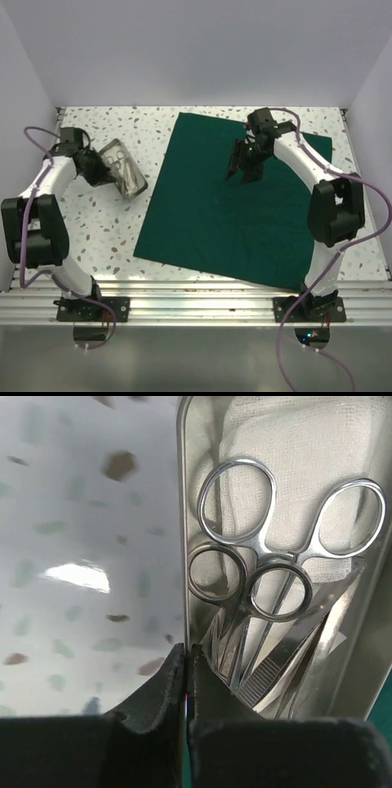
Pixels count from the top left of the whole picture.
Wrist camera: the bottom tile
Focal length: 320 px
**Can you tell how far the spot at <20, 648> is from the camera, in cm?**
19.4

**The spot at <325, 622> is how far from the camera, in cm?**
15.6

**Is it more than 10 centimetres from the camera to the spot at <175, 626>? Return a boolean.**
True

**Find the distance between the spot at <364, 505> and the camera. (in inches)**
5.0

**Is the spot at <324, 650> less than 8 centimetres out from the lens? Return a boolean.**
False

